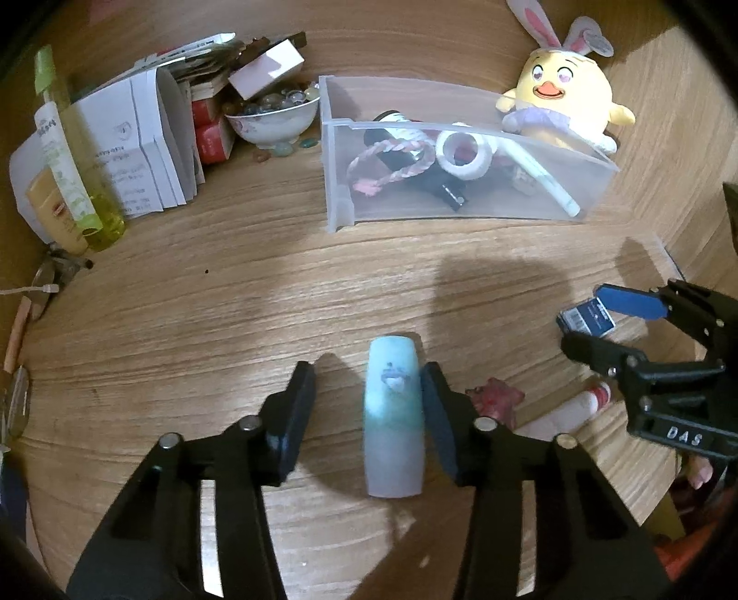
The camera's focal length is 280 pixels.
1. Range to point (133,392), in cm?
Roughly 11.2 cm from the viewpoint.
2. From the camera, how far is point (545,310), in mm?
Roughly 156 mm from the viewpoint.
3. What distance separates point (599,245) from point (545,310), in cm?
Just about 13.4 cm.
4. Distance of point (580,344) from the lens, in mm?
Its depth is about 124 mm.
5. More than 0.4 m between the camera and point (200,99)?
no
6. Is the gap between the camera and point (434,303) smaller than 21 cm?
yes
